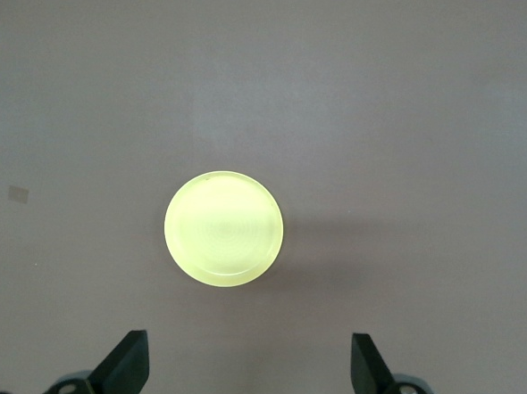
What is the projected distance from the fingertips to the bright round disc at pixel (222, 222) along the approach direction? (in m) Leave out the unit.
0.394
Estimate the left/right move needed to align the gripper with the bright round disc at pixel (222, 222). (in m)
left: 0.070
